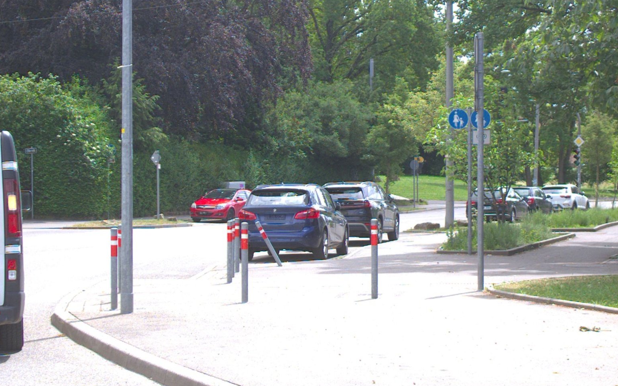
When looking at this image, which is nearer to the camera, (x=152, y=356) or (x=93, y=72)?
(x=152, y=356)

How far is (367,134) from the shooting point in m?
76.8

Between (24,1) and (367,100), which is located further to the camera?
(367,100)

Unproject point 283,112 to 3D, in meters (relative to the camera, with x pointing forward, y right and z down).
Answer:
(71.77, -1.33, -4.16)

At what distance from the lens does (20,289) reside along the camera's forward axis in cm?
1110

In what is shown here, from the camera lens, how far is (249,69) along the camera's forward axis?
62.0m

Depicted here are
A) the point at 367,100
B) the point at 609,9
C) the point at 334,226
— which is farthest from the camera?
the point at 367,100

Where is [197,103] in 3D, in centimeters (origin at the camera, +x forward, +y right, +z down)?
(6057, -491, -392)

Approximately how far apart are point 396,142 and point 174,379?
65.4 meters

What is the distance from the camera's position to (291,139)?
71.6 metres

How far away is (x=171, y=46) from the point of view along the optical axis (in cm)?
6086

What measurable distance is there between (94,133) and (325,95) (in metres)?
25.7

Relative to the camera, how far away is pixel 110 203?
55100 mm

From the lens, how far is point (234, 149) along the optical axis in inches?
2638

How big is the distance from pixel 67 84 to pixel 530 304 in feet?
136

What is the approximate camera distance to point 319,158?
7620cm

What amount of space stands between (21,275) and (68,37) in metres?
48.6

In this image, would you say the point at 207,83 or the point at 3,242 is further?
the point at 207,83

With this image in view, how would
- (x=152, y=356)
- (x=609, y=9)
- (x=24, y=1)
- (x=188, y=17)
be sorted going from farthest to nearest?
(x=188, y=17) > (x=24, y=1) > (x=609, y=9) > (x=152, y=356)

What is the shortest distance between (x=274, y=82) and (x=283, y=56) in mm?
1583

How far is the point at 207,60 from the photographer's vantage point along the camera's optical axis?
60.5 metres

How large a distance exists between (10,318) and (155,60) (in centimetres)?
4962

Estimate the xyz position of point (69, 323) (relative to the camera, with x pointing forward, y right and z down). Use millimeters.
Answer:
(14253, -2488, 1349)
